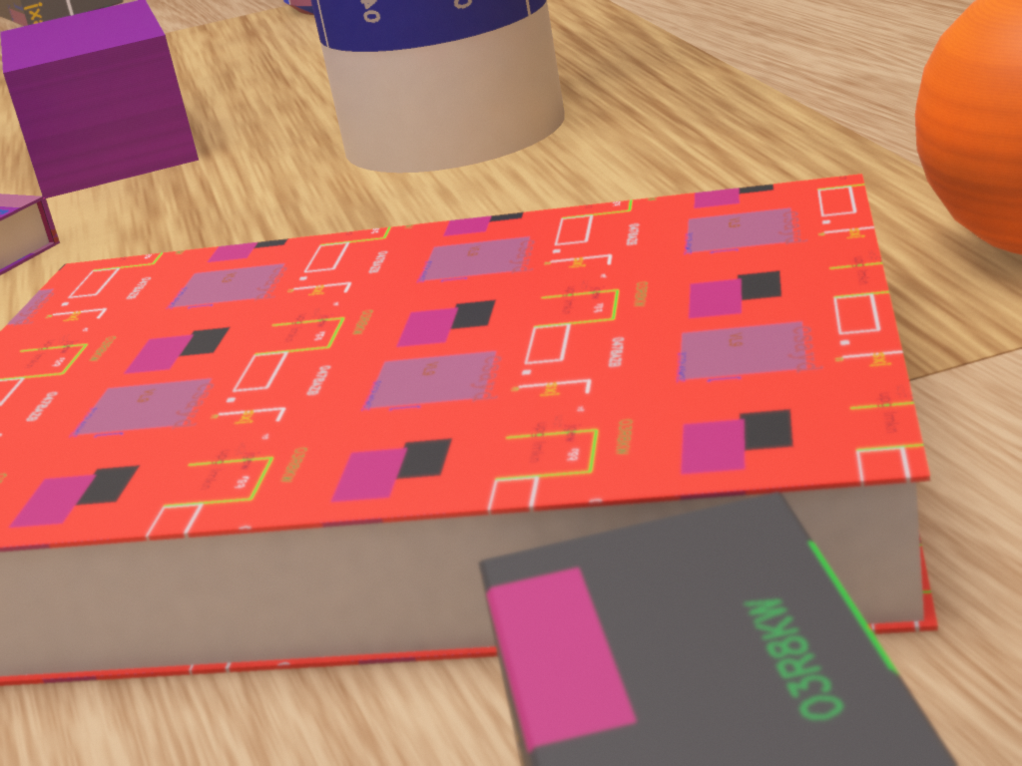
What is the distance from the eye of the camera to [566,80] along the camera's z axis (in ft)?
1.844

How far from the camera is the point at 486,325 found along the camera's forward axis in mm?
309

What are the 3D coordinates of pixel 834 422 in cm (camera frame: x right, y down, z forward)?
(5.3, 0.6, 25.2)

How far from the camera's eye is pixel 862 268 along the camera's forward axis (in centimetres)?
30.3

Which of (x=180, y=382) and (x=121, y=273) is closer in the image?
(x=180, y=382)

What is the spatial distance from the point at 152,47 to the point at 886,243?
0.894ft

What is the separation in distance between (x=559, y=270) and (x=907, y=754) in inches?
6.87

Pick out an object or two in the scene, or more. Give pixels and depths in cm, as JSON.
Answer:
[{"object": "book", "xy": [438, 425], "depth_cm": 27.4}]

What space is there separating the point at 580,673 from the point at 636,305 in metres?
0.126

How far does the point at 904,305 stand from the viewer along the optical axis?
352mm

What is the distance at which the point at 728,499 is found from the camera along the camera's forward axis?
241mm

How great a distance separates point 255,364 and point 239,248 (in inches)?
2.77

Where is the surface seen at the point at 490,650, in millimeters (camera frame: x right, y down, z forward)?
(-3, 45, 259)

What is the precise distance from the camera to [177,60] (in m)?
0.696

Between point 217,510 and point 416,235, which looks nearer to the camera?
point 217,510

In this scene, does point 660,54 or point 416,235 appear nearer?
point 416,235

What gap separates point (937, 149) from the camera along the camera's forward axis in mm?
345

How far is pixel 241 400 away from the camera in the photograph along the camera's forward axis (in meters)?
0.297
